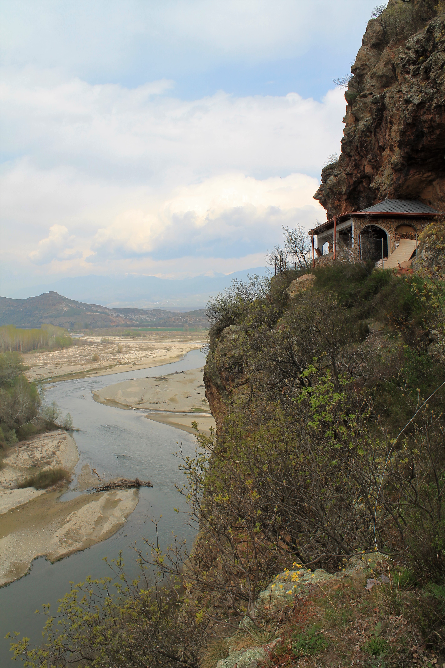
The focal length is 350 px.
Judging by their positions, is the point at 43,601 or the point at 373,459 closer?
the point at 373,459

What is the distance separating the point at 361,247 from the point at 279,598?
2077cm

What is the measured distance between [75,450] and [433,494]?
30725 mm

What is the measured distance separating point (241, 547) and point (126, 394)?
43.7 meters

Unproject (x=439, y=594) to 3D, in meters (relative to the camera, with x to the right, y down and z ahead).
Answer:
(2.12, 2.54, 3.38)

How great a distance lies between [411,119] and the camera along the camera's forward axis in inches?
762

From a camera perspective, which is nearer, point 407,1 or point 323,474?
point 323,474

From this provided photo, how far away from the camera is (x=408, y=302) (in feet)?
37.3

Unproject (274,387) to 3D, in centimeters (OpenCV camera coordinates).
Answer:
(157, 161, 1041)

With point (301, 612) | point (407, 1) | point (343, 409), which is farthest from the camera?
point (407, 1)

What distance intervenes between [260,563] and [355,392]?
162 inches

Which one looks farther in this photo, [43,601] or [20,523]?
[20,523]

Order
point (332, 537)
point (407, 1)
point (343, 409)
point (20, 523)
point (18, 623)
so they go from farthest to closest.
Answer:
point (407, 1) > point (20, 523) > point (18, 623) > point (343, 409) > point (332, 537)

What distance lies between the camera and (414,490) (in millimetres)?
4188

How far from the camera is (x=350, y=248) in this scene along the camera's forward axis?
21312 mm

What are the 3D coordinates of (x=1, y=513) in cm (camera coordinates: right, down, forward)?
(-1309, 1064, 2058)

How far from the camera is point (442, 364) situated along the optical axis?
803 cm

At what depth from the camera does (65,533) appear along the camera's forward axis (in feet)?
61.1

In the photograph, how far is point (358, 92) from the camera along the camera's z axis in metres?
27.7

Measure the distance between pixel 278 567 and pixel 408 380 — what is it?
5193 millimetres

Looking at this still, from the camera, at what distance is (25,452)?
95.8 ft

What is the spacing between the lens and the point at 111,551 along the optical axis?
666 inches

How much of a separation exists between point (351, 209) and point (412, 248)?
33.0 ft
